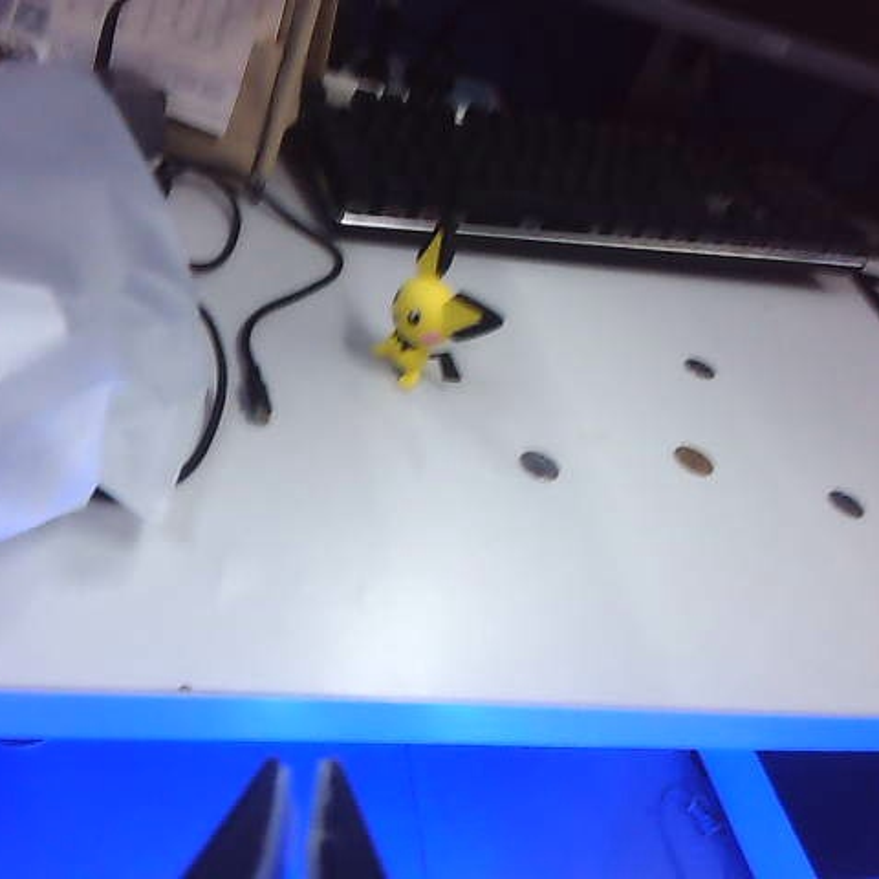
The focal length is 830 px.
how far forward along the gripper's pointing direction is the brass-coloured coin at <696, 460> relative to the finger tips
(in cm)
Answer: 30.4 centimetres along the approach axis.
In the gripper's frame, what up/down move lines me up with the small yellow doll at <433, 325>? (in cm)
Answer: Go 5.6 centimetres down.
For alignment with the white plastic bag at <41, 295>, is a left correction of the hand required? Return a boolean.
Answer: True
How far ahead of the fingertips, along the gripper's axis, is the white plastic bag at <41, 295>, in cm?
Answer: Roughly 24.8 centimetres ahead of the tips.
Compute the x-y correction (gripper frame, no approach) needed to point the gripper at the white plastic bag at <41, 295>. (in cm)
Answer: Move 12.7 centimetres left and 2.9 centimetres down.
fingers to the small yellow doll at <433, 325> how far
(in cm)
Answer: Distance is 29.6 centimetres.
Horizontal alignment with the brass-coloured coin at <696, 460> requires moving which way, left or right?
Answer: Right, judging by the image.
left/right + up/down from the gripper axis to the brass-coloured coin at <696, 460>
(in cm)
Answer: You'd move 16.6 centimetres right and 13.5 centimetres down.
